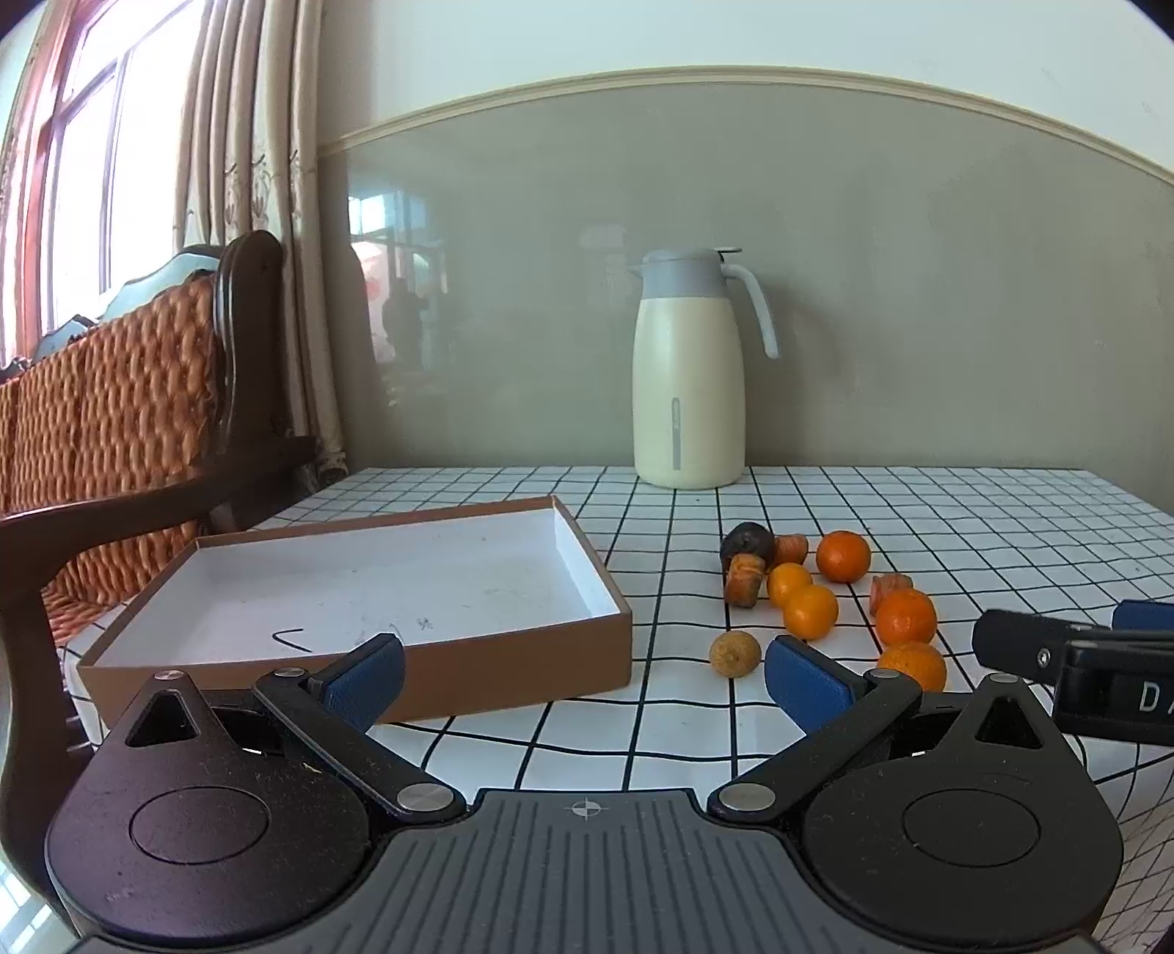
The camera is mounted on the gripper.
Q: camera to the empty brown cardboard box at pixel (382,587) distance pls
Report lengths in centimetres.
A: 40.6 cm from the camera.
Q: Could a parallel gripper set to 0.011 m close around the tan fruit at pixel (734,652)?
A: No.
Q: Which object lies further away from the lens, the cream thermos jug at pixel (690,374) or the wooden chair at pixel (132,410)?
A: The wooden chair is more distant.
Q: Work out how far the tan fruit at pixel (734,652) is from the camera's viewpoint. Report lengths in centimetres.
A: I'd estimate 27.9 cm.
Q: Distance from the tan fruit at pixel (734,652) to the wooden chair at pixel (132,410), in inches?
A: Straight line: 37.5 in.
